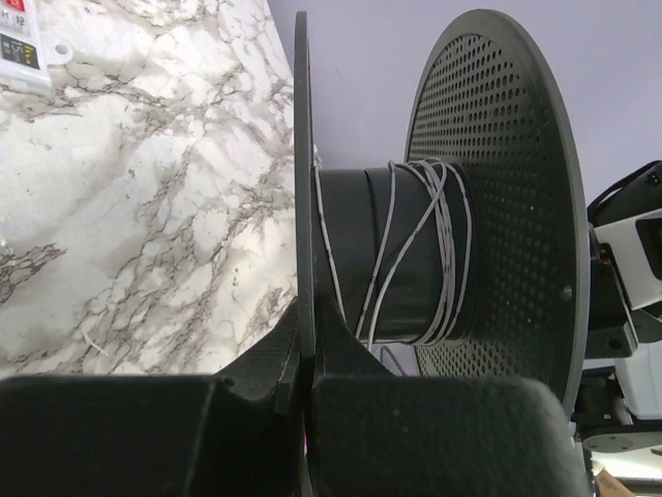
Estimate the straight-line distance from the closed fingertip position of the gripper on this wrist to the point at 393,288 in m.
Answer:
0.03

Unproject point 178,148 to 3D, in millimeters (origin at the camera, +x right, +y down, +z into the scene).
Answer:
(-172, -116, 445)

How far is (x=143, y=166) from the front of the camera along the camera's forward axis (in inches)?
15.55

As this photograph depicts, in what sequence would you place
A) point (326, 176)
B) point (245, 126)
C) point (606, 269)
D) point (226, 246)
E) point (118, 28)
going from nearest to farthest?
point (326, 176) < point (606, 269) < point (118, 28) < point (226, 246) < point (245, 126)

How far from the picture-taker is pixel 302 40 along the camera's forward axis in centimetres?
11.1

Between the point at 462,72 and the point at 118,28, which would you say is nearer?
the point at 462,72

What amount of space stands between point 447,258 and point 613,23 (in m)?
0.70

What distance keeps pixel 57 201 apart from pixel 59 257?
0.04 m

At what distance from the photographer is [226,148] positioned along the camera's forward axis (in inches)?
20.60

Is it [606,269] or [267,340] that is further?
[606,269]

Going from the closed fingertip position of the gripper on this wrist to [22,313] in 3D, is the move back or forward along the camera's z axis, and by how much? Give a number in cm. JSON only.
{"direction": "forward", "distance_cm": 12.6}

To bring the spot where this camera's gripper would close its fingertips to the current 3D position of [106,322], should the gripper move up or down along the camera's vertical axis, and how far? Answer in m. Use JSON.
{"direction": "down", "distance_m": 0.038}

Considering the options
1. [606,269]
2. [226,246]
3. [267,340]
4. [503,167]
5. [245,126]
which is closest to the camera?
[267,340]

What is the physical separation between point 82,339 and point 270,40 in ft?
1.94

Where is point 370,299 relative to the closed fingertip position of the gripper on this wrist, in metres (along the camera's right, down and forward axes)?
(0.020, -0.002, 0.003)

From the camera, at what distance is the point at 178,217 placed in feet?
1.40

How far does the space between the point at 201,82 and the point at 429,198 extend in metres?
0.44

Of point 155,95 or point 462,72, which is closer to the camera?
point 462,72

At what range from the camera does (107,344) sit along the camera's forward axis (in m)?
0.33

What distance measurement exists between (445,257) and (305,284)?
0.08 meters

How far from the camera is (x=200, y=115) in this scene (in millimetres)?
490

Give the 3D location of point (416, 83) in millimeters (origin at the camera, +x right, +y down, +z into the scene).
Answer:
(150, -311, 738)

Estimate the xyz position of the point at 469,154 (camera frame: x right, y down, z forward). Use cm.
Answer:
(5.5, -4.0, 16.4)

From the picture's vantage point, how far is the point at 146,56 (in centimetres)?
42.6

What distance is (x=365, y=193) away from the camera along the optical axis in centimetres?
15.9

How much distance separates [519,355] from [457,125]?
0.325 ft

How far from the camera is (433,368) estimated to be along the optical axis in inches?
7.51
